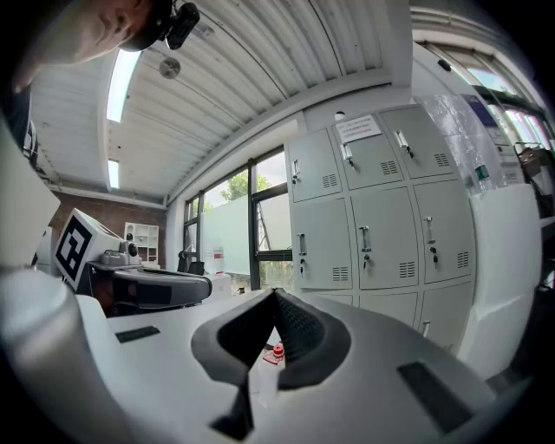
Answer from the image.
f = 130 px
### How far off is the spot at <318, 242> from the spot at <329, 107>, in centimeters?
about 151.0 cm

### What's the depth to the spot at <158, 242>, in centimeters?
about 305.8 cm

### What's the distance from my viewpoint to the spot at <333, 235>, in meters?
about 0.570 m

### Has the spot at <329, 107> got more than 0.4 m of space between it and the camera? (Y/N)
Y

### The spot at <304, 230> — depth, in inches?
about 25.2 in

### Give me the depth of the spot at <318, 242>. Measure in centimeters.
about 59.8 cm

